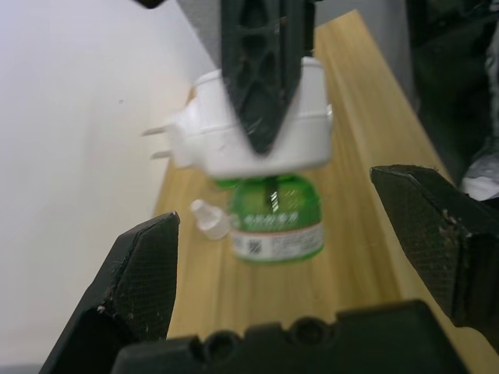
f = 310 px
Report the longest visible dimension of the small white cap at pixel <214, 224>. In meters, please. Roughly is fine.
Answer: Probably 0.05 meters.
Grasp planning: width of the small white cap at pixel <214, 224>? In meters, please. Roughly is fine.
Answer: 0.03 meters or so.
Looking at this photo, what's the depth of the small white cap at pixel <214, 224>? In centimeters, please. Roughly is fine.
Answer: The depth is 30 centimeters.
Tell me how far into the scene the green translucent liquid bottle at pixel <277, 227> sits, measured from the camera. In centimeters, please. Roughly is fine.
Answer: Approximately 12 centimeters.
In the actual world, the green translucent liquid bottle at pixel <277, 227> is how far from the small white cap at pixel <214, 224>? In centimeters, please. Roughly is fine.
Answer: They're about 19 centimeters apart.
